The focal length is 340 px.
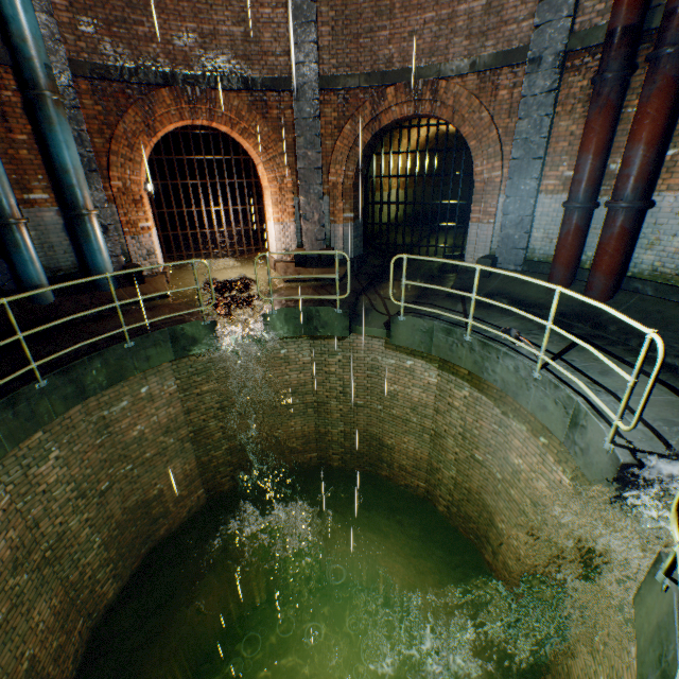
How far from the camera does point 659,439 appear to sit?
355cm

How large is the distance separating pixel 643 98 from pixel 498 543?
8216 mm

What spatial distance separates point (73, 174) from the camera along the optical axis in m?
7.14

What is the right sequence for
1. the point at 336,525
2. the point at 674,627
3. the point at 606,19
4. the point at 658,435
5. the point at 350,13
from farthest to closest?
the point at 336,525, the point at 350,13, the point at 606,19, the point at 658,435, the point at 674,627

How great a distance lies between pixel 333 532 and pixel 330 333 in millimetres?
7220

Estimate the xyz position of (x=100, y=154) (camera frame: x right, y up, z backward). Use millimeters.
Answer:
(-5516, 4269, -7828)

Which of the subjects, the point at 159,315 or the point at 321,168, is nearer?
the point at 159,315

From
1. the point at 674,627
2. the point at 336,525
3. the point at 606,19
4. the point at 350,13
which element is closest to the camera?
the point at 674,627

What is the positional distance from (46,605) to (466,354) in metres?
8.01

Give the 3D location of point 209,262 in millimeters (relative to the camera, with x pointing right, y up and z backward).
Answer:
(-4746, 2809, -12398)

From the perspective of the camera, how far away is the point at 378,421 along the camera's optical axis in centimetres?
881

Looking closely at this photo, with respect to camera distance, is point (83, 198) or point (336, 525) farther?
point (336, 525)

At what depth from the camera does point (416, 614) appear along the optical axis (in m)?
10.8

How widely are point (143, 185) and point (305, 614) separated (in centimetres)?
1416

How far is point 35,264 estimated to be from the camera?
7.05 meters

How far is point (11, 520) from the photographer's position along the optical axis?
191 inches

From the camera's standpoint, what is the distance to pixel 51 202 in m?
7.46

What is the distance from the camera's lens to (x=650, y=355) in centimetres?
514

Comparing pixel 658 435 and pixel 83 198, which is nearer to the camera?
pixel 658 435

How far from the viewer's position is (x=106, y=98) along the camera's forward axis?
760 centimetres

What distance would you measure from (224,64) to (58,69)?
345 cm

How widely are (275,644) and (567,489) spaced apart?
11.1m

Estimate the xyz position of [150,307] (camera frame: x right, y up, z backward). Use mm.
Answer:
(-4351, 744, -7801)
